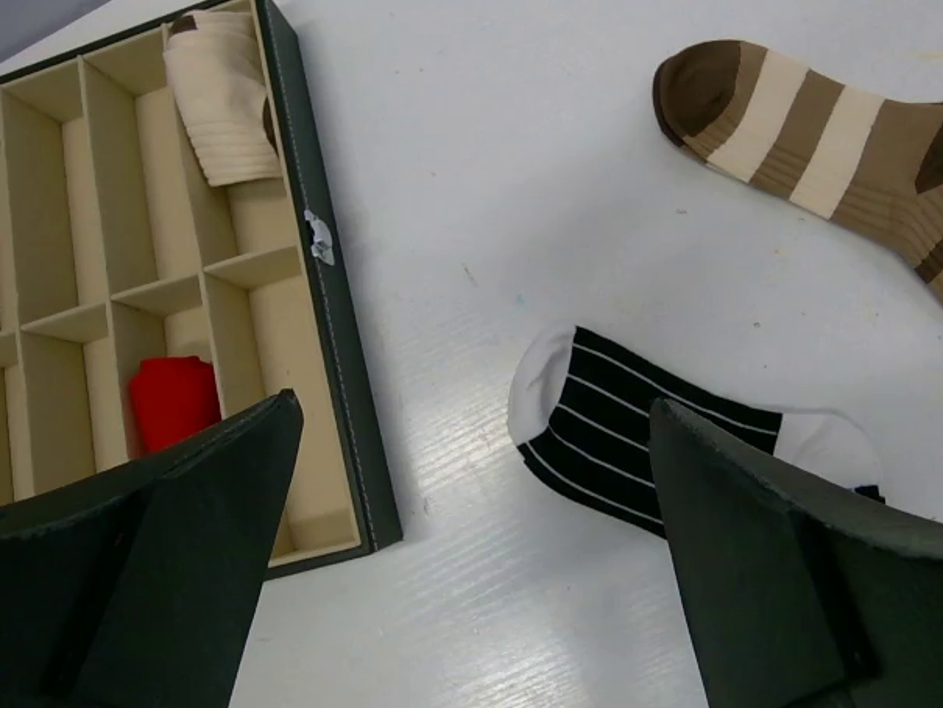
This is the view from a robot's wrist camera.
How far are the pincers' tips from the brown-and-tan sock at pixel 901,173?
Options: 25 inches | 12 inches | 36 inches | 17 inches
12 inches
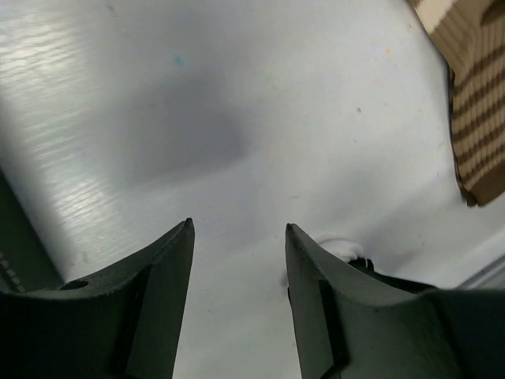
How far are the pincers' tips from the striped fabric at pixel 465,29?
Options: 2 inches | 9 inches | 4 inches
9 inches
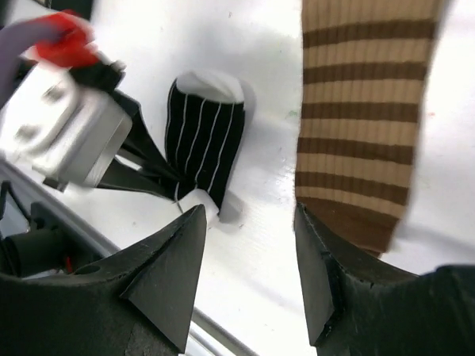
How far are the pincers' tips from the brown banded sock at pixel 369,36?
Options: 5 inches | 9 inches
5 inches
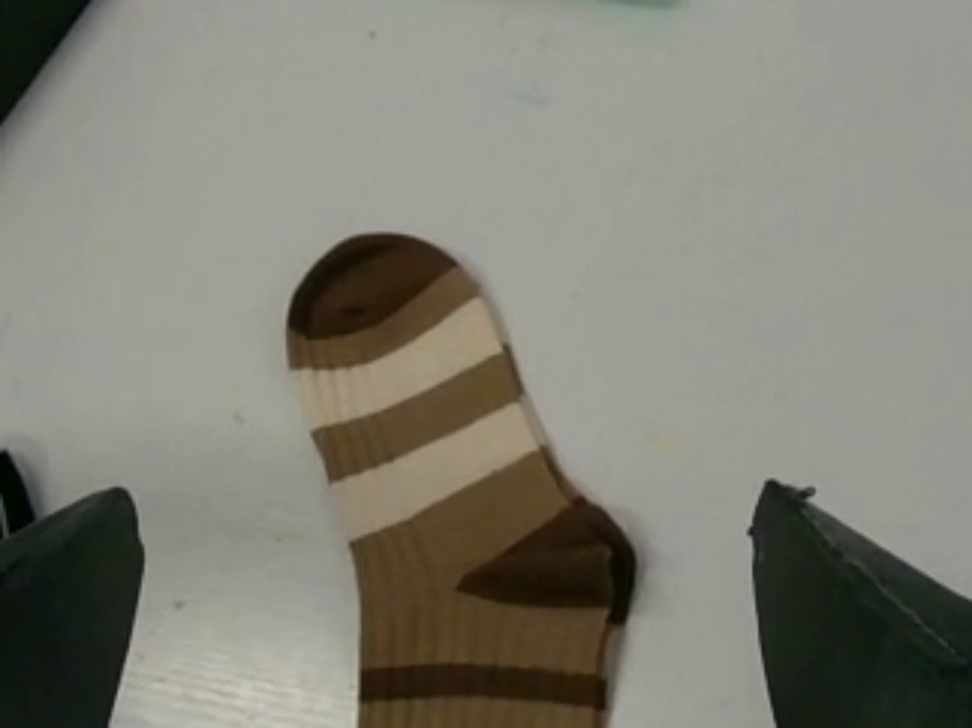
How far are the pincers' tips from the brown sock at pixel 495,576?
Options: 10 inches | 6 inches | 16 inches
10 inches
